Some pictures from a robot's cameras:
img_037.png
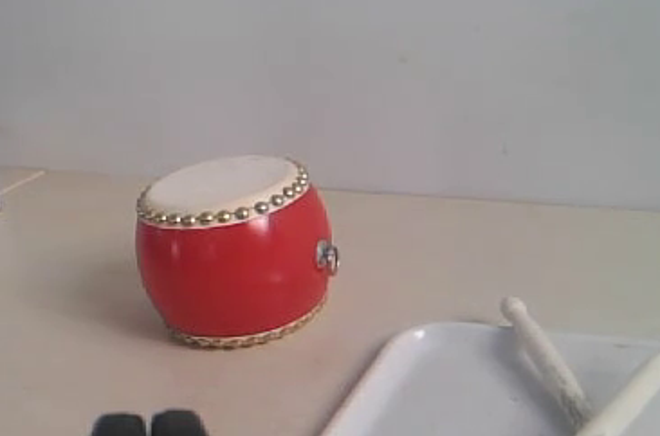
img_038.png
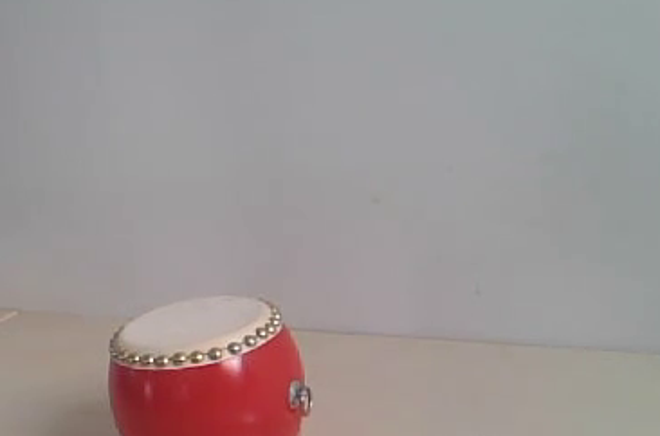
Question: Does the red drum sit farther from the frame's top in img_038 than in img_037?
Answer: Yes

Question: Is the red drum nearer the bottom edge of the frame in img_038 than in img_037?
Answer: Yes

